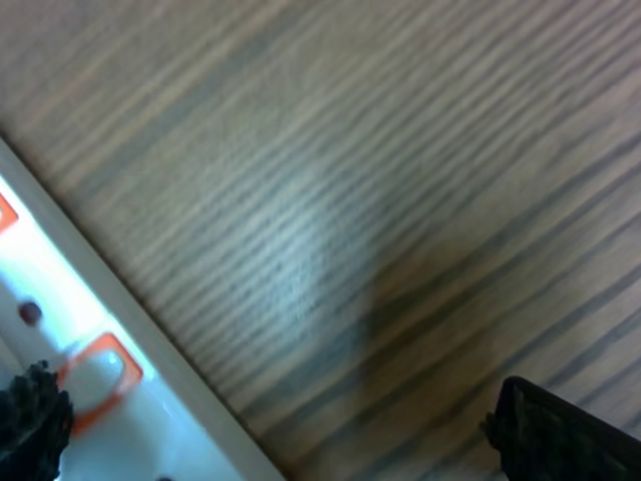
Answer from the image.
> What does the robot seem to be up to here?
It seems to be reaching toward or handling a pale object on a wood-grain surface, though the exact goal isn't clear.
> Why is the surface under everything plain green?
It isn't green; it's brown with a striped wood grain.
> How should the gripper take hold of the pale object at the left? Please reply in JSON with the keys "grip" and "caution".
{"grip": "close the fingers gently on its outer edges", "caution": "avoid pressing on the orange-marked parts of its face"}
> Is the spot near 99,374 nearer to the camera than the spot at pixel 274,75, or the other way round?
The spot near 99,374.
